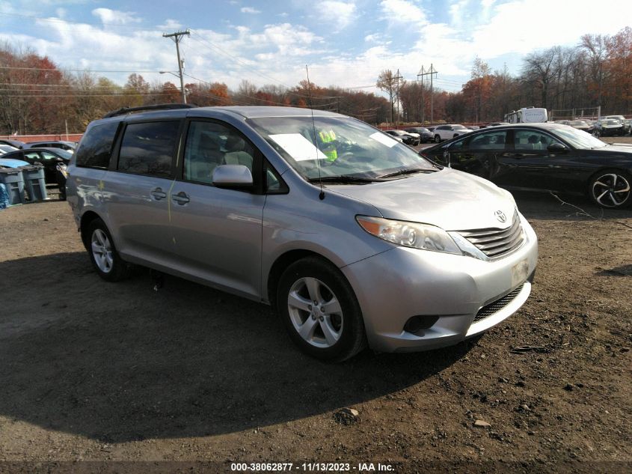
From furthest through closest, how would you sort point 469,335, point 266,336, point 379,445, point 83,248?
point 83,248, point 266,336, point 469,335, point 379,445

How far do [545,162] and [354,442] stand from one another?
297 inches

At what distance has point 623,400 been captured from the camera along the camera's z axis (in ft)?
8.91

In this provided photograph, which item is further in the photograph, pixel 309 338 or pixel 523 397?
pixel 309 338

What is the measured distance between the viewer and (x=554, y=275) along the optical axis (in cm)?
488

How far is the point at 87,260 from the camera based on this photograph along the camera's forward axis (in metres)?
6.58

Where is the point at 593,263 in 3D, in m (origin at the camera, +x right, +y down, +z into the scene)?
(3.08, 0.30, 5.20)

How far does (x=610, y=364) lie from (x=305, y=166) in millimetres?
2480

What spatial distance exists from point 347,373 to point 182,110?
9.25 ft

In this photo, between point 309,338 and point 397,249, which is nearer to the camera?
point 397,249

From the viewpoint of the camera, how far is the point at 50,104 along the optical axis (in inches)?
2830

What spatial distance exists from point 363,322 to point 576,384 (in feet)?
4.48

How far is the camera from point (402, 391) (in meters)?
2.95

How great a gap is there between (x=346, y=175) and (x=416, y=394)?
1617 mm

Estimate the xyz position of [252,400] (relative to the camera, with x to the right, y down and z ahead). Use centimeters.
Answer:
(-40, 102, 292)

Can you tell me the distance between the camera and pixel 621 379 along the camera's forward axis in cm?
293

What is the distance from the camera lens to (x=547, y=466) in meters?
2.24

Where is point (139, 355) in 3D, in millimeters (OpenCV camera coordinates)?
(-1359, 910, 3607)

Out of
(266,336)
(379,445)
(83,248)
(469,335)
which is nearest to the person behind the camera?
(379,445)

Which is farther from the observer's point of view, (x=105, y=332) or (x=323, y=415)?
(x=105, y=332)

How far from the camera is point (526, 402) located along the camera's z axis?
275 centimetres

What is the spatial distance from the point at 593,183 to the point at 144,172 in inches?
286

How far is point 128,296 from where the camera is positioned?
4934 millimetres
